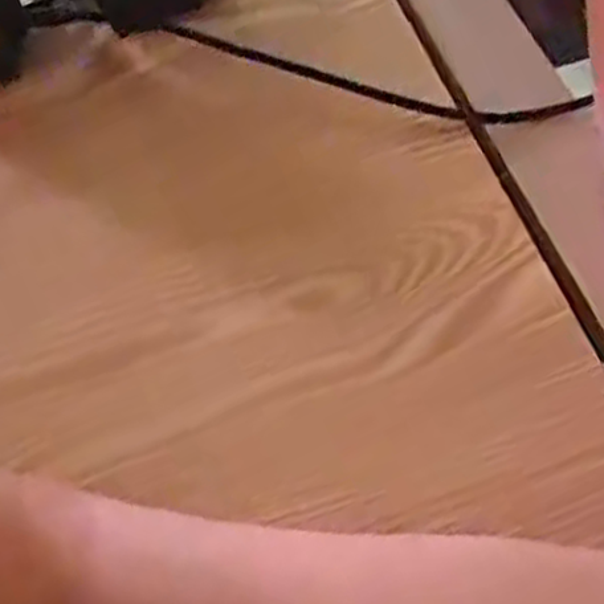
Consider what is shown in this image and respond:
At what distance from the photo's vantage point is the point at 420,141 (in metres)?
0.47

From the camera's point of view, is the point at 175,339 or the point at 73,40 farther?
the point at 73,40

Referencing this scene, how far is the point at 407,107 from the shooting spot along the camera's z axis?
1.556ft

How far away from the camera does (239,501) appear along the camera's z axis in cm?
38.9

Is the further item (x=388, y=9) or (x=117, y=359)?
(x=388, y=9)

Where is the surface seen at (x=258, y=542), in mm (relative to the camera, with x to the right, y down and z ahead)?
(-16, 88, 348)

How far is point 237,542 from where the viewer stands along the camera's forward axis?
35.0 cm

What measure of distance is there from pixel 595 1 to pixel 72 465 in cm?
27.5

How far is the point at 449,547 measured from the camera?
330 millimetres

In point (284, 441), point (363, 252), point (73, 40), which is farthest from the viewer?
point (73, 40)

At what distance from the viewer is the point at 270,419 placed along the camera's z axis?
40.4 cm

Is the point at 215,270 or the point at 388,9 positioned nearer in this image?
the point at 215,270

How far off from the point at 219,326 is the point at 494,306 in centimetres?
12.3

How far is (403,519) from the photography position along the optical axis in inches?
15.06

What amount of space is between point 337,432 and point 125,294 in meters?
0.12

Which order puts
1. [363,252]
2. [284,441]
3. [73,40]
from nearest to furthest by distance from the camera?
[284,441] → [363,252] → [73,40]

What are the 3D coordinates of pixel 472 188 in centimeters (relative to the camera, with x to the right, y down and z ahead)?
(8.1, -5.4, 45.5)

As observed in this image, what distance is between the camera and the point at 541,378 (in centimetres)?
41.1

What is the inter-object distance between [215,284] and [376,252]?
76 millimetres

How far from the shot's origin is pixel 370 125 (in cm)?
47.0

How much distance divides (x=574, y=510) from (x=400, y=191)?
0.17 metres

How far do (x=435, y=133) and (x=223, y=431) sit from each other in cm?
18.3

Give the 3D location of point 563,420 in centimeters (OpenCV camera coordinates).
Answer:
(10.9, 4.9, 40.1)
